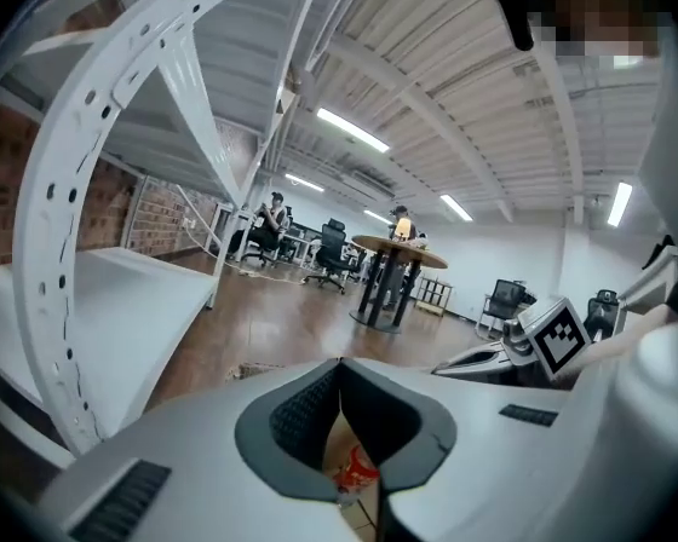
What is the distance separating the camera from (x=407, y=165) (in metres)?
3.475

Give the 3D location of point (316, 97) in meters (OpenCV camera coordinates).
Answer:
(-0.379, -2.852, 2.271)

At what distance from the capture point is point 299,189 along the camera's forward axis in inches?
189.91

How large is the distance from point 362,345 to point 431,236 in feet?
16.667

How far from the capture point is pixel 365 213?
16.802ft

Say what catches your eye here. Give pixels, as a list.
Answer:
- red-labelled bottle (356, 476)
- round table (395, 249)

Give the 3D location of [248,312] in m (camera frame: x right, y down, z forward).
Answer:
(-0.541, 0.255, 1.028)

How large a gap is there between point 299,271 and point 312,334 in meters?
2.824

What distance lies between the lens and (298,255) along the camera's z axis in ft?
17.660

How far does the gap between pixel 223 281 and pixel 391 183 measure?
4.449 metres

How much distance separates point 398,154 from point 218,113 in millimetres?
3528

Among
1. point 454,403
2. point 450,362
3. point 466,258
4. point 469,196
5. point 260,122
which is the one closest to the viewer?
point 454,403

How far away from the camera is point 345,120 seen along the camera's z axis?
2048mm

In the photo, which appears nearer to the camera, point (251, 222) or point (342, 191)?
point (251, 222)

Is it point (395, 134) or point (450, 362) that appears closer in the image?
point (450, 362)

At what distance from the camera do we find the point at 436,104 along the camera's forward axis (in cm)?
175.2

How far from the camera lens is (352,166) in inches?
162.63

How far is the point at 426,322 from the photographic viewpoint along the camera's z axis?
2.476 m
